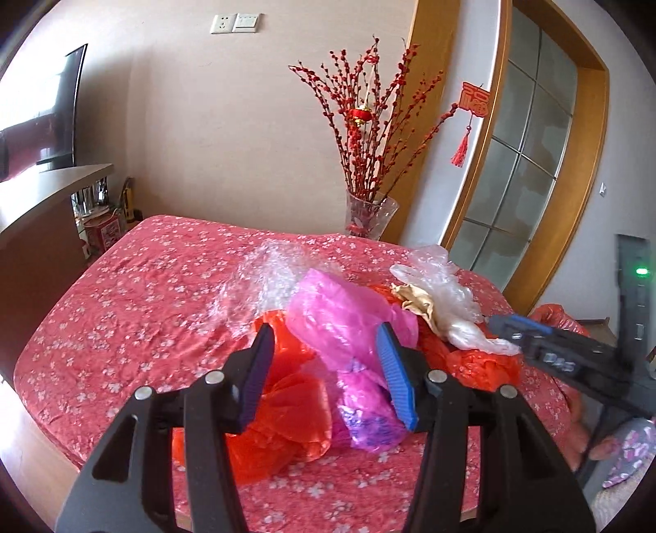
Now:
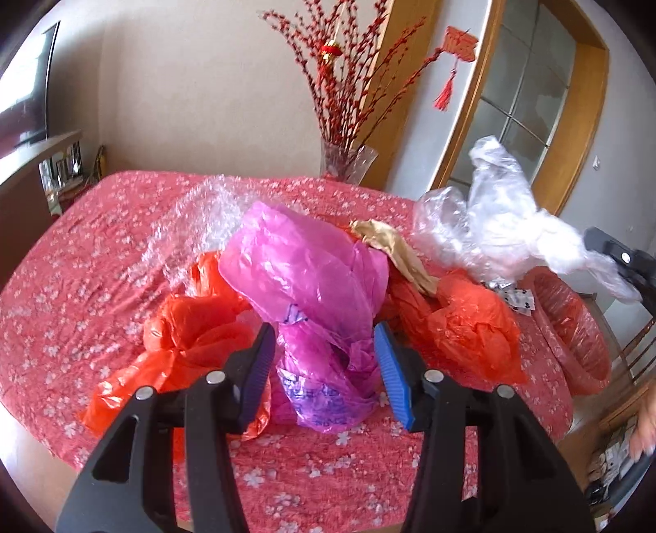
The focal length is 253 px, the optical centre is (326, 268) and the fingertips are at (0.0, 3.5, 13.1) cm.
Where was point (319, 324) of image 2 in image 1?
[371, 372]
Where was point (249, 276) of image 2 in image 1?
[315, 334]
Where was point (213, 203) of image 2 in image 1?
[268, 264]
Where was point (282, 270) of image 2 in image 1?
[341, 330]
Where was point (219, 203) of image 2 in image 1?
[272, 265]
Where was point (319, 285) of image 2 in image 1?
[370, 342]
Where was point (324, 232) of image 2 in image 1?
[367, 296]
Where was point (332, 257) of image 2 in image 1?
[377, 319]
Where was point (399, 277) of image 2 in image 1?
[428, 332]
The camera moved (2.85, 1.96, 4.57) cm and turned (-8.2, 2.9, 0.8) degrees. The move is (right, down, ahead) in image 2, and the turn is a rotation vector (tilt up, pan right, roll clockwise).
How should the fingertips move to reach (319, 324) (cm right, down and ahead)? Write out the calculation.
Match in image 1: (371, 372)
Lens distortion: too large to triangulate
Depth by eye ≈ 13.3 cm
Right of the camera = (x - centre x) * depth / focal length = (319 - 326) * 13.3 / 253 = -0.4 cm
Down from the camera = (y - centre y) * depth / focal length = (324 - 268) * 13.3 / 253 = 2.9 cm
From the fingertips = (right, down, depth) - fingertips = (-0.4, 2.9, 13.3) - (0.0, 3.5, 13.1) = (-0.4, -0.6, 0.2) cm
Between the fingers? yes
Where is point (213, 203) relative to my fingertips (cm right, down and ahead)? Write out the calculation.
Match in image 1: (268, 264)
Lens distortion: too large to triangulate
Depth by eye ≈ 22.0 cm
Right of the camera ≈ -10.9 cm
Down from the camera ≈ -6.2 cm
From the fingertips = (right, down, depth) - fingertips = (-10.9, -6.2, 22.0) - (0.0, 3.5, 13.1) = (-10.9, -9.7, 8.9) cm
Between the fingers? no
